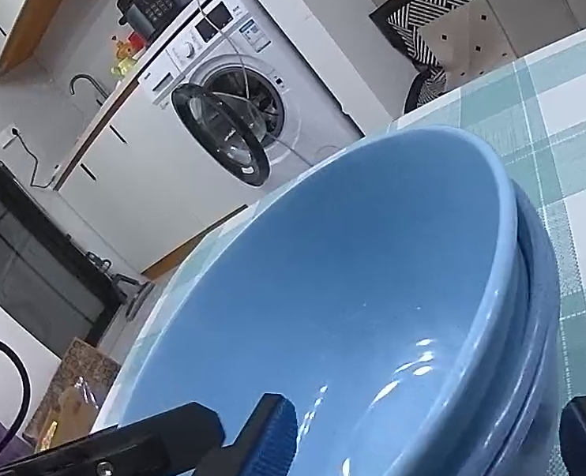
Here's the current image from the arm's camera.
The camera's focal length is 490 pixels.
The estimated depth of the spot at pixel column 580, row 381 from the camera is 6 in.
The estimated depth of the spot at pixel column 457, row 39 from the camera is 72 in.
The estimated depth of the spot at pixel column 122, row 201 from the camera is 99 in.
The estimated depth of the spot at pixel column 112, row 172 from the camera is 94 in.
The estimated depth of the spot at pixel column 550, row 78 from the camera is 14 in.
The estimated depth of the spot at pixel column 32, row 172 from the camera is 101 in.
